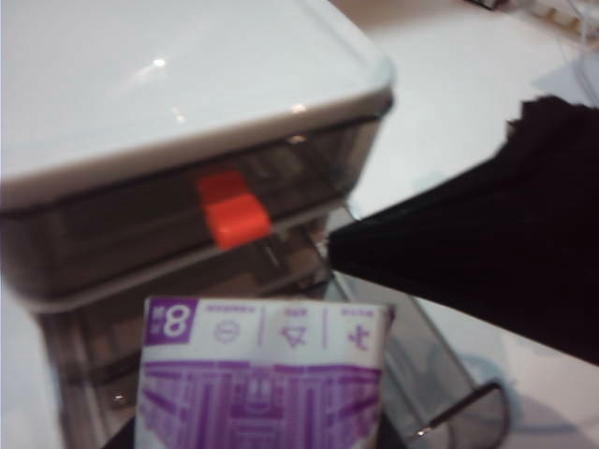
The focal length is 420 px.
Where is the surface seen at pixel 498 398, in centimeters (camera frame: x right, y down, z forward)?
(10.8, 9.8, 24.3)

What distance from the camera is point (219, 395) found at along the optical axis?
8.5 cm

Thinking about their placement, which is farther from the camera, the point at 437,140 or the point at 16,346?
the point at 437,140

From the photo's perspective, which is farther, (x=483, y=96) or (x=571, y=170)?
(x=483, y=96)

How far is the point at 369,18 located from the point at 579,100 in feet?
0.842

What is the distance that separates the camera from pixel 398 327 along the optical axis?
0.262 m

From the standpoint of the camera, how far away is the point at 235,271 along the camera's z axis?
0.266m

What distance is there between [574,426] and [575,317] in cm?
15.8

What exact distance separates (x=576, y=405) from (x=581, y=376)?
21mm

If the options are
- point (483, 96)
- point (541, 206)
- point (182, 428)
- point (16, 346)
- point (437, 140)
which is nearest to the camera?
point (182, 428)

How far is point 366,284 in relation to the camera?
0.277m

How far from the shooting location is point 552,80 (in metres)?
0.483

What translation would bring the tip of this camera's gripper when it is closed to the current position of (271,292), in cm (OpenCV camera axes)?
(-1.3, 0.3, 16.6)

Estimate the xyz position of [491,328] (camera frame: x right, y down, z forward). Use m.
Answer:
(0.117, 0.065, 0.271)

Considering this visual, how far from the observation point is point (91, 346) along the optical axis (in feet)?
0.734

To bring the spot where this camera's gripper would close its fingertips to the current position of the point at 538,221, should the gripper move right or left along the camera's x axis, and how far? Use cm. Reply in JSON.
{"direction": "right", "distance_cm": 7.3}

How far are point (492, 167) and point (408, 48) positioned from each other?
15.73 inches

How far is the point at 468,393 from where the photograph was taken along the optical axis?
0.795 ft

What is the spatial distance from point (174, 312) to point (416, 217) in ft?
0.257

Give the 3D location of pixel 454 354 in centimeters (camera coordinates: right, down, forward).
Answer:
(8.8, 7.7, 25.6)

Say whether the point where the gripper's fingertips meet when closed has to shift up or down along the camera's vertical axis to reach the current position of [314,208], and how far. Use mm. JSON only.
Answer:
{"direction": "up", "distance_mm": 45}

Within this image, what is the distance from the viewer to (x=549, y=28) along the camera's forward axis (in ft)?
1.876

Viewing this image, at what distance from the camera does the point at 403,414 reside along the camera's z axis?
0.230 meters

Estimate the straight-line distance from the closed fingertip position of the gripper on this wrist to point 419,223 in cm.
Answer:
7.0

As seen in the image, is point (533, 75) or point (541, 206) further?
point (533, 75)

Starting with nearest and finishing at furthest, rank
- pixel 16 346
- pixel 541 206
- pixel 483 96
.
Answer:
pixel 541 206 → pixel 16 346 → pixel 483 96

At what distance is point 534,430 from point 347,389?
0.205 m
